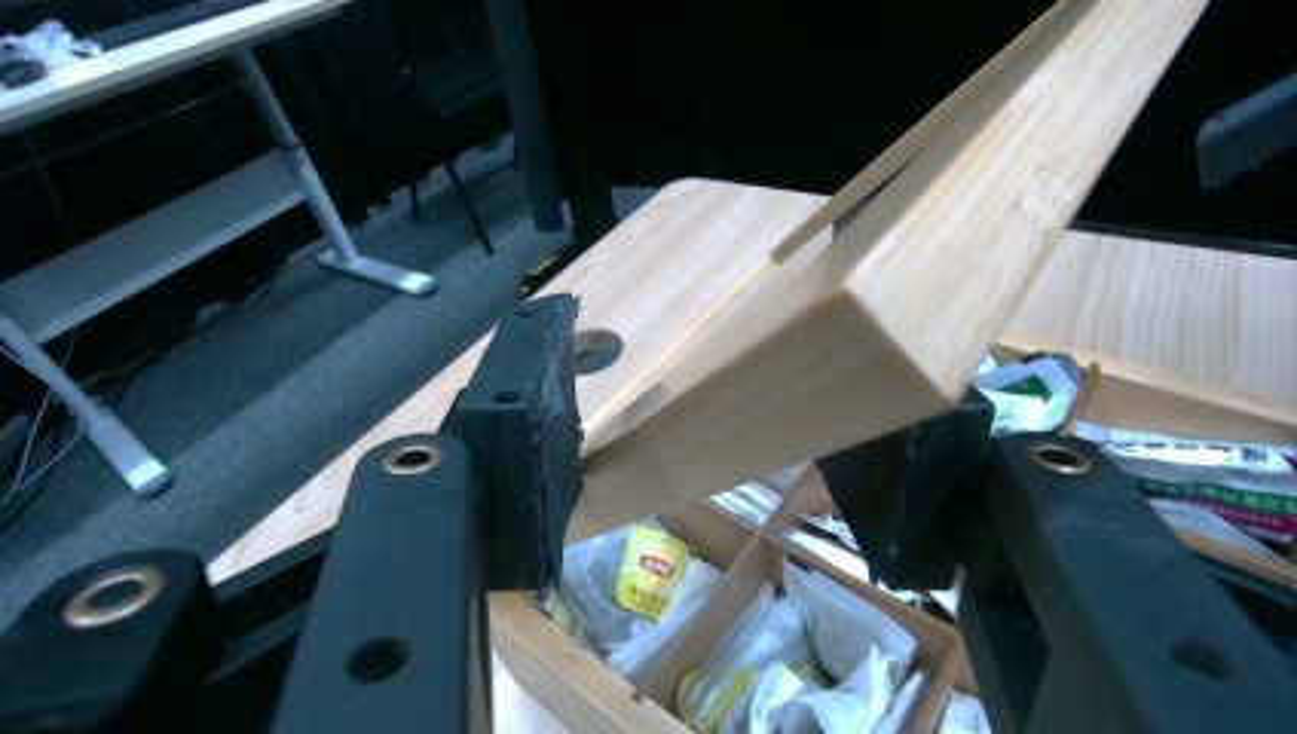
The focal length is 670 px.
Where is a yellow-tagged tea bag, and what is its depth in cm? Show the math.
Location: (656, 558)
Edge pixels: (636, 608), (664, 534)
Apparent size = √((664 - 636)² + (608 - 534)²) = 79 px
Physical size ≈ 3.0 cm
Depth = focal length · physical size / apparent size = 670 · 3.0 / 79 = 25.4 cm
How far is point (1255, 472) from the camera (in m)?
0.220
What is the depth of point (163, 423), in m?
1.580
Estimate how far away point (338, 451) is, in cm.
140.7
